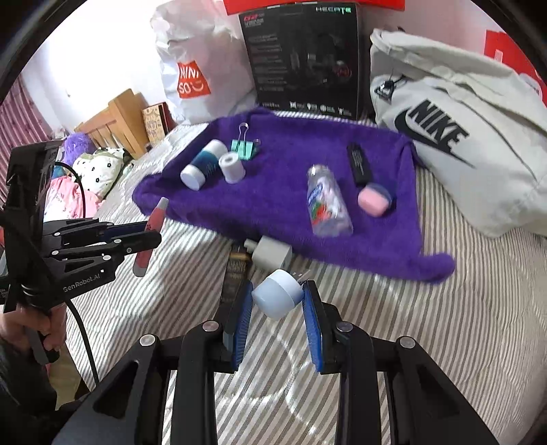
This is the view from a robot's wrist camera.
### How much extra distance from the camera does the surface at (195, 224) have compared with the surface at (307, 245) (centimetres)? Number only.
6.4

### Measure the straight-line distance from the surface at (141, 202) to the surface at (314, 174). I need it in centimetres. Number only.
23.3

### Checking: how far is the surface at (235, 282) from the surface at (307, 245) (centimetres)? Number only.
7.6

### the surface at (235, 282) vs the surface at (141, 202), which is further away
surface at (141, 202)

### what is distance of the surface at (224, 190) to the camera
I need it in centimetres. Number only.
27.2

